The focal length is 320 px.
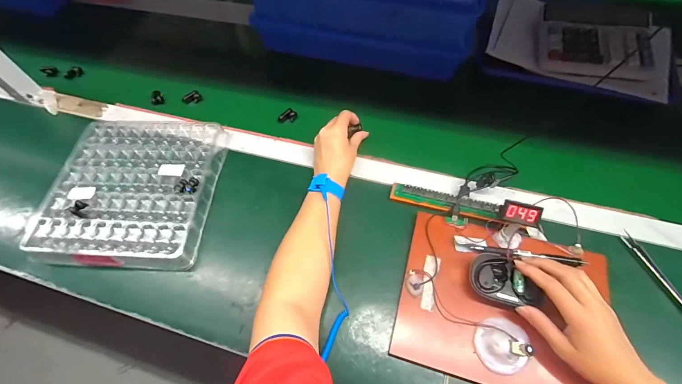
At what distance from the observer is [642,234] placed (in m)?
0.47

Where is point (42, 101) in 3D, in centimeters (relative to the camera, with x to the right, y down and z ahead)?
(-60.8, -18.3, 65.1)

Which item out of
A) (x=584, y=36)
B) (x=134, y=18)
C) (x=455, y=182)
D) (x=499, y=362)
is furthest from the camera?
(x=134, y=18)

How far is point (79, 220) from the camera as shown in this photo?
49.7 centimetres

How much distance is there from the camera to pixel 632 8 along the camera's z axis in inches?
24.04

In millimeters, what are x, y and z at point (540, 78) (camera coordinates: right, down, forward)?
(377, -214, 617)

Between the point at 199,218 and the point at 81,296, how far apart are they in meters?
0.19

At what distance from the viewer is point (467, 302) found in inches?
16.77

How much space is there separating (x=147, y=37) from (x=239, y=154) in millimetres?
794

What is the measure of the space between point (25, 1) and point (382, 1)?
887 millimetres

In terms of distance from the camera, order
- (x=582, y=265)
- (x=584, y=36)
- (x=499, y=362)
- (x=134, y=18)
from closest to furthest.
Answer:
(x=499, y=362) < (x=582, y=265) < (x=584, y=36) < (x=134, y=18)

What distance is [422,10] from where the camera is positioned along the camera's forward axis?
0.53 meters

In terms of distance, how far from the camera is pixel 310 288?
403 mm

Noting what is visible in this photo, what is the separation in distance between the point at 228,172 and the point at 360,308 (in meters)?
0.31

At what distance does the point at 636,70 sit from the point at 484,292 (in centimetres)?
49.8

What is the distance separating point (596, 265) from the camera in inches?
16.79

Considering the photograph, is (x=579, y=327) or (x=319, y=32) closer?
(x=579, y=327)

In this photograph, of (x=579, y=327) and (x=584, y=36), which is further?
(x=584, y=36)

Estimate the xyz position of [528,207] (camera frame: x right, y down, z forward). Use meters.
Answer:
(0.250, 0.021, 0.435)

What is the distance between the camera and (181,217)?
50.0 cm

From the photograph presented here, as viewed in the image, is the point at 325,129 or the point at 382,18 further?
the point at 382,18

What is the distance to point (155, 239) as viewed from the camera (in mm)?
480

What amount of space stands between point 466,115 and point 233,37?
3.183 feet
